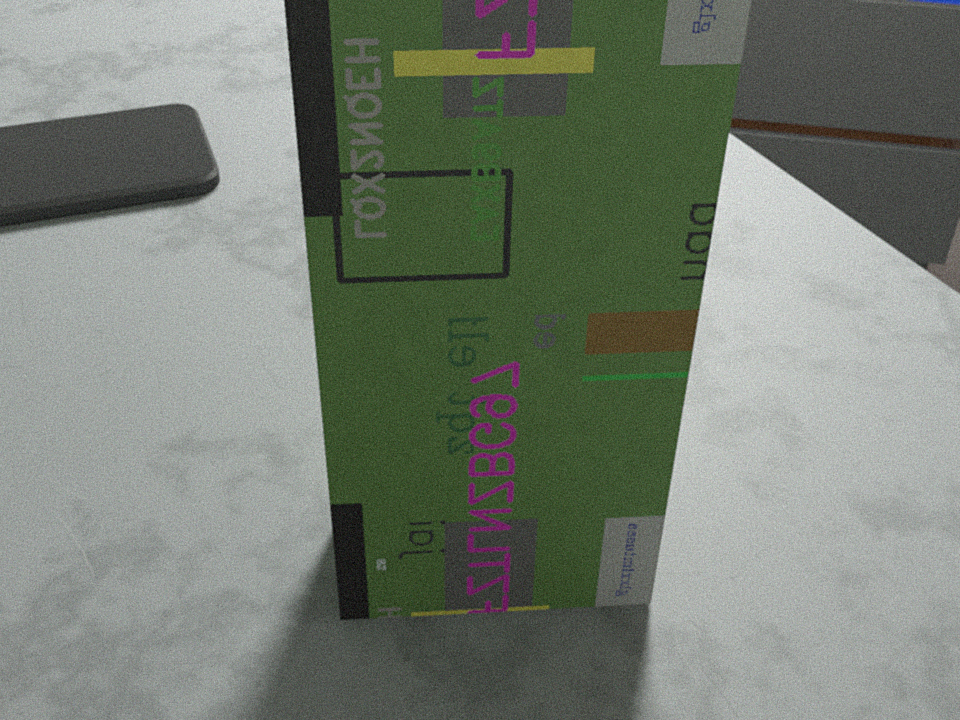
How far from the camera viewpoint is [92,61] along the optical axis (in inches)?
22.51

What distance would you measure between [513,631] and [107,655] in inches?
4.09

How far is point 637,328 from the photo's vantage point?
25.1 centimetres

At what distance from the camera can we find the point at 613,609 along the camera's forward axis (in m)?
0.309

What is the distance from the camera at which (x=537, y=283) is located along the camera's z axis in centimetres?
24.1

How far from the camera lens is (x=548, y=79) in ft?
0.699

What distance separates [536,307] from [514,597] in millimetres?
94

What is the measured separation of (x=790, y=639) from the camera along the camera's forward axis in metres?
0.302

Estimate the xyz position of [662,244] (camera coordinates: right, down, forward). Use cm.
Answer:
(3.7, -2.4, 23.8)

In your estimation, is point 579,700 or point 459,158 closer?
point 459,158

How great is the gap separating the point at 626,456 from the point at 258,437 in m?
0.134

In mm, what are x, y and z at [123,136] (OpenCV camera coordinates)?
(-152, -95, 494)

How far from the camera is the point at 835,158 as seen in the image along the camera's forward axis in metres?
1.364

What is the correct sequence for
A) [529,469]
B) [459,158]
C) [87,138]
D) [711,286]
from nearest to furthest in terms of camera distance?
[459,158]
[529,469]
[711,286]
[87,138]

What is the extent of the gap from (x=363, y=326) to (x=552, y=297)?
0.040 m

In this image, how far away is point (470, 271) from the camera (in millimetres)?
238

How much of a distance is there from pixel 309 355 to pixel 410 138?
7.24 inches

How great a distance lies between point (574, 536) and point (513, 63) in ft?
0.420

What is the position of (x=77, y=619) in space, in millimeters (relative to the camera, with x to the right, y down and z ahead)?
(-105, 68, 303)

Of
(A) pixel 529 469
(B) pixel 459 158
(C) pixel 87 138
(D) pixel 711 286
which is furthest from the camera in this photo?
(C) pixel 87 138

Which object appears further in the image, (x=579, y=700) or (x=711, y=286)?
(x=711, y=286)

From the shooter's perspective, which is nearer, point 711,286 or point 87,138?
point 711,286

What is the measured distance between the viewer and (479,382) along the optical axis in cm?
25.7
